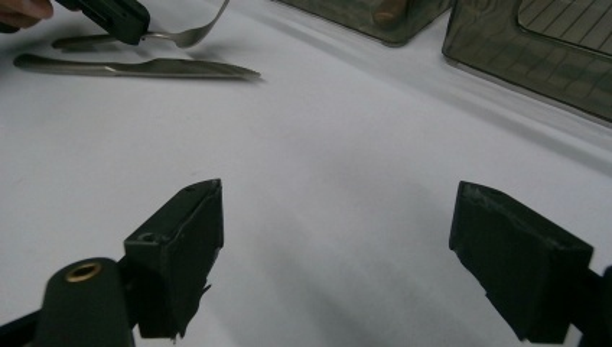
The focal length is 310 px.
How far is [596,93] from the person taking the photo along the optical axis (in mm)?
148

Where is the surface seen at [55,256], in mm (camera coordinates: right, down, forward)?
(-125, 41, 156)

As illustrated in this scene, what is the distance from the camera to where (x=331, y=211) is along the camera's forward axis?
148mm

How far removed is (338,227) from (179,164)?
0.327 ft

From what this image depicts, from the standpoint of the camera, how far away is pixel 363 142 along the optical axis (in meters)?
0.170

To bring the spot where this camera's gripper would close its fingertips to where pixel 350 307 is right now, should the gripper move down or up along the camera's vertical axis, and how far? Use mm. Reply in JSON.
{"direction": "down", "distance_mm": 46}

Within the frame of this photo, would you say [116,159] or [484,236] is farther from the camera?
[116,159]

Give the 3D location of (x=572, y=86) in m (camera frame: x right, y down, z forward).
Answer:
(0.131, -0.043, 0.153)

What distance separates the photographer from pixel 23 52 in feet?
0.948

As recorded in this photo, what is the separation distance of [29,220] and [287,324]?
0.158m

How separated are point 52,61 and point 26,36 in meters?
0.088

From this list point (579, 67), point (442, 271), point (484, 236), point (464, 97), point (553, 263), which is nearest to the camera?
point (553, 263)

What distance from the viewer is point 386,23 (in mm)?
205

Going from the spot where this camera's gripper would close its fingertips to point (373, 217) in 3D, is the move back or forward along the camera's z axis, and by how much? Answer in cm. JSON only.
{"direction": "forward", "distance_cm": 3.1}

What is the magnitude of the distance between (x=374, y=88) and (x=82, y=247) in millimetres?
182

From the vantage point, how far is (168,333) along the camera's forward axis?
6.6cm

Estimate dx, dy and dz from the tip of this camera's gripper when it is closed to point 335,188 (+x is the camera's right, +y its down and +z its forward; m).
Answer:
(0.006, 0.001, 0.043)

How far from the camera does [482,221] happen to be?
0.270 ft

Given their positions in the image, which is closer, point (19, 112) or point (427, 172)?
point (427, 172)

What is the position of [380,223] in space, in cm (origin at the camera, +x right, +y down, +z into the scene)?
(3.3, 2.2, 14.1)

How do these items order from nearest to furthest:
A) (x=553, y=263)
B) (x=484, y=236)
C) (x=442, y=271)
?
1. (x=553, y=263)
2. (x=484, y=236)
3. (x=442, y=271)

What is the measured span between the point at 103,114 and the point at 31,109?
0.226 feet

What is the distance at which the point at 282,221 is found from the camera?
0.149 metres

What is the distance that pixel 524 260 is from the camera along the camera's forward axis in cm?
6.8

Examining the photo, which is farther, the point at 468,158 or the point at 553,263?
the point at 468,158

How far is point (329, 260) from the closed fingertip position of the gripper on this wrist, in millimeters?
38

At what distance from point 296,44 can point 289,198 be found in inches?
5.27
